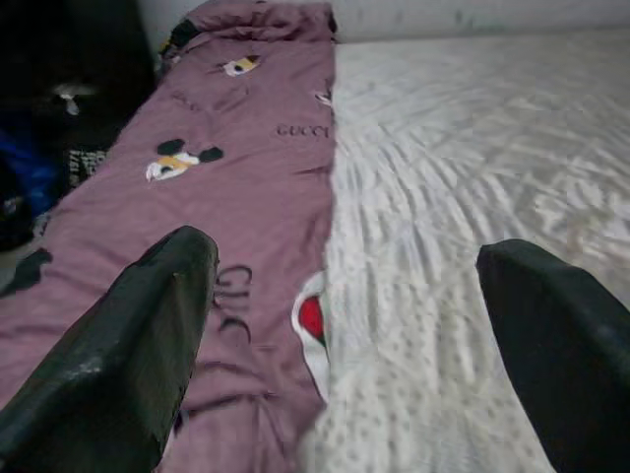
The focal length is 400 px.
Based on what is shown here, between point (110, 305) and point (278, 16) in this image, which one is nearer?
point (110, 305)

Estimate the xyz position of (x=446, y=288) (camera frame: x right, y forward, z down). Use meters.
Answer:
(0.152, 0.469, 0.065)

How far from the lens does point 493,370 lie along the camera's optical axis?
38.5cm

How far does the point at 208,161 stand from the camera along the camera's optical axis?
27.59 inches

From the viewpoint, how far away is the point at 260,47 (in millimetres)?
1143

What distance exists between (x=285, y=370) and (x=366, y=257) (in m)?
0.200

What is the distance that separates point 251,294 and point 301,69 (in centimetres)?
73.1

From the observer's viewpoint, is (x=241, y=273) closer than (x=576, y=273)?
No

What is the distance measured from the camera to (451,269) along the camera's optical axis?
0.491m

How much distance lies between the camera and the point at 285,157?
0.693 meters

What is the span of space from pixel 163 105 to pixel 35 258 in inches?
18.61

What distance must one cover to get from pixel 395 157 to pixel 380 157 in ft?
0.084

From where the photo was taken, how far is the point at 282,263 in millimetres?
481

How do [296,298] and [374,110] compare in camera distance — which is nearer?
[296,298]

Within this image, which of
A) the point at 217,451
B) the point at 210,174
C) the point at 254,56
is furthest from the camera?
the point at 254,56

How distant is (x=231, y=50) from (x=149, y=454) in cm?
122.8

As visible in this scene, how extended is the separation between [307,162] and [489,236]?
1.017ft

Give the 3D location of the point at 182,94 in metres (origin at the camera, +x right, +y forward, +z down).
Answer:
(-0.305, 0.917, -0.317)

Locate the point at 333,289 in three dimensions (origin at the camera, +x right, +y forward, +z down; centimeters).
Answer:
(2.0, 47.9, 6.7)

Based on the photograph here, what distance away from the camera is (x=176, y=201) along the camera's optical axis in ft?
1.995

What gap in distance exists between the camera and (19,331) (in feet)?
1.385

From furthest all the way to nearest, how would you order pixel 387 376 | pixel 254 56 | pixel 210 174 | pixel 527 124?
pixel 254 56
pixel 527 124
pixel 210 174
pixel 387 376

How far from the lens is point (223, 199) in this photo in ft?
1.987
